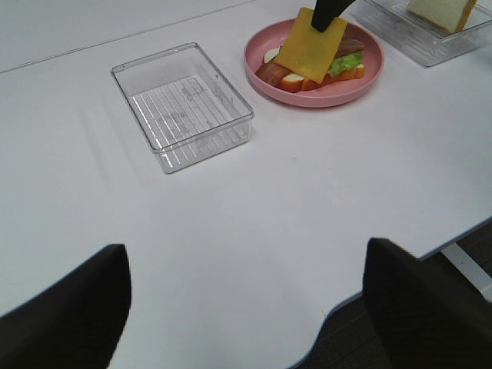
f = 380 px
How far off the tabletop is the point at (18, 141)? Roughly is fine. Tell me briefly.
Its height is 0 centimetres.

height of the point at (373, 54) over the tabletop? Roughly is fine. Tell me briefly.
Its height is 2 centimetres.

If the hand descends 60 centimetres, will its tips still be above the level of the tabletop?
Nope.

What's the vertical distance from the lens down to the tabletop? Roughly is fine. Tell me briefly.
It's 36 centimetres up.

